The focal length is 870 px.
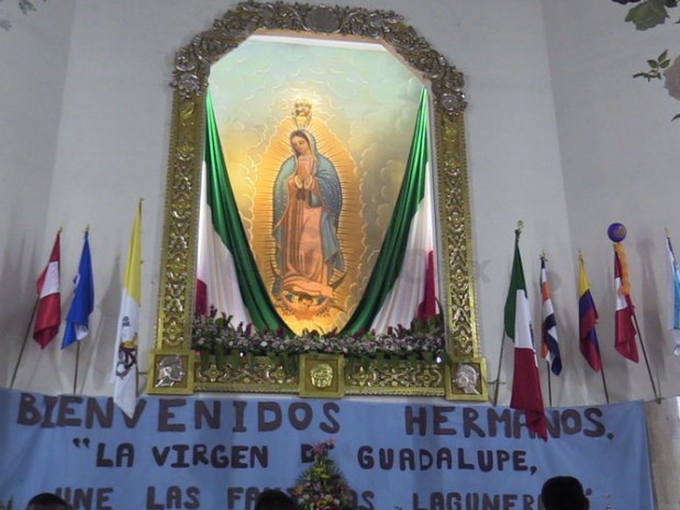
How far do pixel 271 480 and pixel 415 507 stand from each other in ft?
4.60

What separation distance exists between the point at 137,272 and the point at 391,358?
2714 millimetres

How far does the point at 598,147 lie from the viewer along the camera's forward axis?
9.89 m

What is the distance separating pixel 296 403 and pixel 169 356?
1.33 m

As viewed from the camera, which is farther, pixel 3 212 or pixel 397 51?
pixel 397 51

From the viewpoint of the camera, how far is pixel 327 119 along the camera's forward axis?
1096cm

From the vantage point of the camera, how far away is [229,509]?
8.04m

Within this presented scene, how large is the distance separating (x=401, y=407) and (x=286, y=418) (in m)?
1.17

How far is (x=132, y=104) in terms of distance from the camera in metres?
9.76

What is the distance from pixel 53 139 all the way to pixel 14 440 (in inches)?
129

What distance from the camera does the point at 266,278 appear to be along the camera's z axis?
1005 cm

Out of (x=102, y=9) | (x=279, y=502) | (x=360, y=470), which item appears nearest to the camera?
(x=279, y=502)

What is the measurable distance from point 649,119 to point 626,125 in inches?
11.2

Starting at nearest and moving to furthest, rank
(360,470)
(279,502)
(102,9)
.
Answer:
(279,502)
(360,470)
(102,9)

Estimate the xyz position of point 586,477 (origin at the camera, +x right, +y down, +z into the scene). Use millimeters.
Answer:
(2427, 2194, 8518)

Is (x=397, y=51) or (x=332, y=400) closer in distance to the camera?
(x=332, y=400)

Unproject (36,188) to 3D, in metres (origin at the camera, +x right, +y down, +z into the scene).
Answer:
(-3.10, -0.68, 8.99)

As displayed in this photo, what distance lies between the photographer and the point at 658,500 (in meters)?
8.29

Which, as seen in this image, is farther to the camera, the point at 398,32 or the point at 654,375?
the point at 398,32

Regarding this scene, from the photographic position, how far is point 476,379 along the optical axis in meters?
8.97

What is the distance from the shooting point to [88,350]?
28.2ft

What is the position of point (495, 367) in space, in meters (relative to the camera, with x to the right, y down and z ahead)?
(1.65, 1.19, 9.17)

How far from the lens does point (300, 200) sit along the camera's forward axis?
10.4 m
